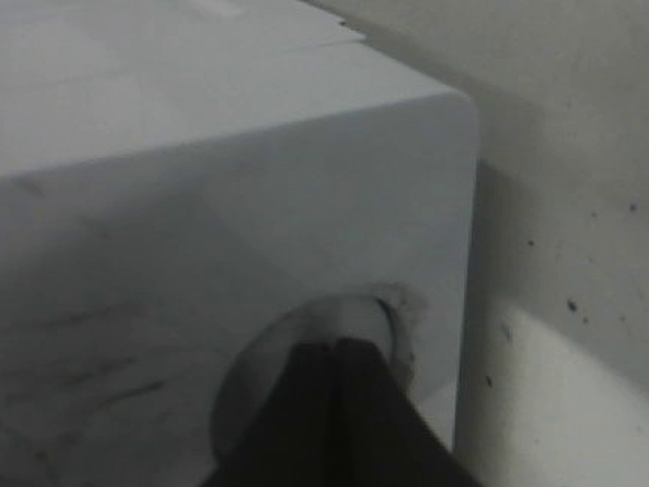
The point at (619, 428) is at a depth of 5 inches.
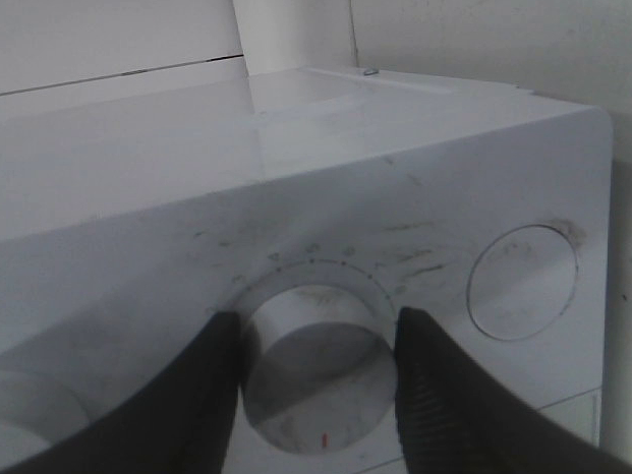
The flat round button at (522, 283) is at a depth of 6 inches.
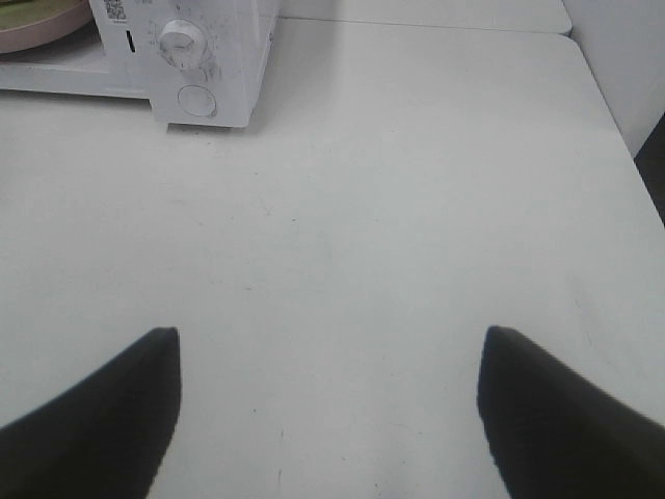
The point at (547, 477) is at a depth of 4 inches.
